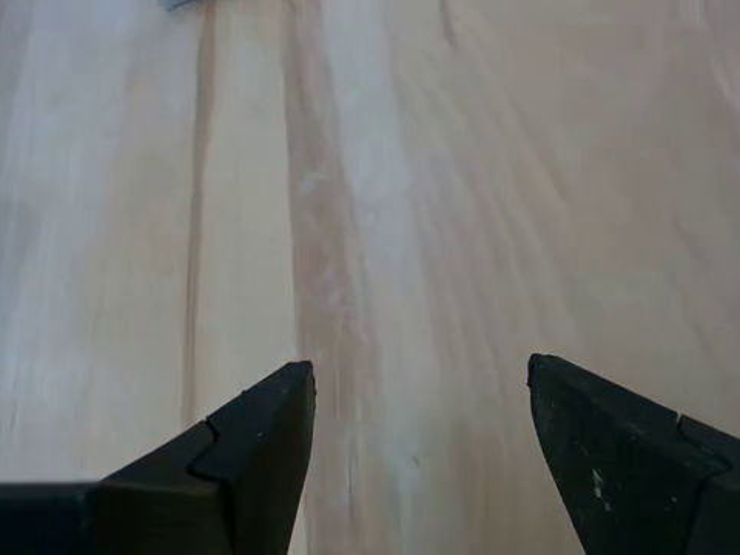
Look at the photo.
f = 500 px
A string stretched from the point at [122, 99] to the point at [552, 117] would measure 0.212 m.
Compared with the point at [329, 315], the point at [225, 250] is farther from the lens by 0.027 m.
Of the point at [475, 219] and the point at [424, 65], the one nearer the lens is the point at [475, 219].
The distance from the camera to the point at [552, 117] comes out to 0.160 m.
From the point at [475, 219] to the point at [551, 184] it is 0.025 m.
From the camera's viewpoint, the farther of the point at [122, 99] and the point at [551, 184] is the point at [122, 99].
